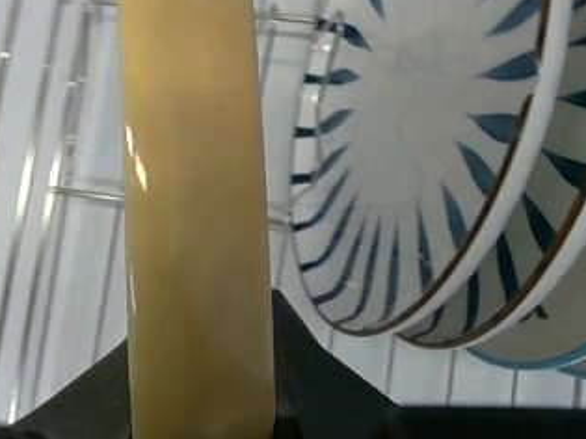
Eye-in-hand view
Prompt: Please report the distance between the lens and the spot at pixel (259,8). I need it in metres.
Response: 0.411 meters

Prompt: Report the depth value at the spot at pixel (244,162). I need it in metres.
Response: 0.072 meters

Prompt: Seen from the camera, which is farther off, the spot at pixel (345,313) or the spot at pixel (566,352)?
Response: The spot at pixel (345,313)

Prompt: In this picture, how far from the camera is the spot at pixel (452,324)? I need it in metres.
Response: 0.251 meters

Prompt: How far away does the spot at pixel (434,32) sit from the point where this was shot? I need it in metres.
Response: 0.272 meters

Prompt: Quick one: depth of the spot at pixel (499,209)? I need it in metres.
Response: 0.205 meters

